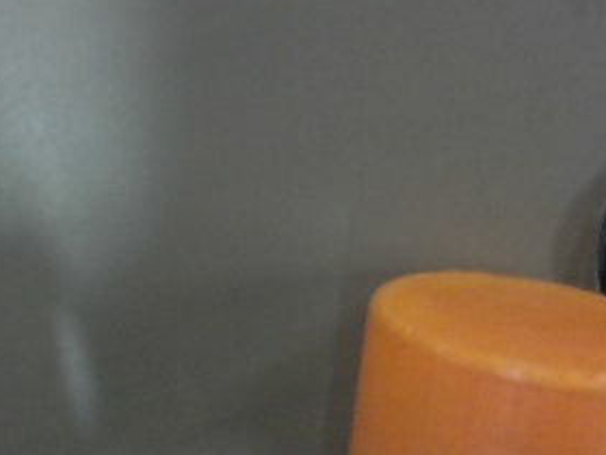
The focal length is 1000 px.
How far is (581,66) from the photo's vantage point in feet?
0.529

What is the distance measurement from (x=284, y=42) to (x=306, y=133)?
0.57 inches

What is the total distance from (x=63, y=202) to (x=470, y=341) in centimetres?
6.5

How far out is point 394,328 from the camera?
136 millimetres

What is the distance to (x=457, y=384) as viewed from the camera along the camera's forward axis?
127 mm

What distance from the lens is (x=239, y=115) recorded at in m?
0.154

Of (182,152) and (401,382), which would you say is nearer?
(401,382)

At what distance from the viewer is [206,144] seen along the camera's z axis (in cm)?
15.4

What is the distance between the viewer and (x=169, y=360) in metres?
0.162

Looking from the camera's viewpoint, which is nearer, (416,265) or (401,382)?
(401,382)

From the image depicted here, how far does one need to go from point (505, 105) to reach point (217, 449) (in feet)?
0.239

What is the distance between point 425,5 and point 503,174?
0.099ft

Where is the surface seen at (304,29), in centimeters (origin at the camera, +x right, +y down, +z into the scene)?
(0.0, -3.0, 15.3)

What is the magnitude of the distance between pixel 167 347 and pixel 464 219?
5.2 cm

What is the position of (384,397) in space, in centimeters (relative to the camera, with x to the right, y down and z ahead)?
(1.1, 2.3, 13.7)

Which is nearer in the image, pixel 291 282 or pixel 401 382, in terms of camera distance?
pixel 401 382

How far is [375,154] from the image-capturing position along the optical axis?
0.522ft

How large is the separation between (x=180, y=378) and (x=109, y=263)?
0.074ft

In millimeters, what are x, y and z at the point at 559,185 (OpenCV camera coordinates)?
(41, -7, 166)

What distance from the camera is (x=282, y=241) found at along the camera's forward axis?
6.31 inches

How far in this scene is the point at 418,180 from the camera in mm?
162
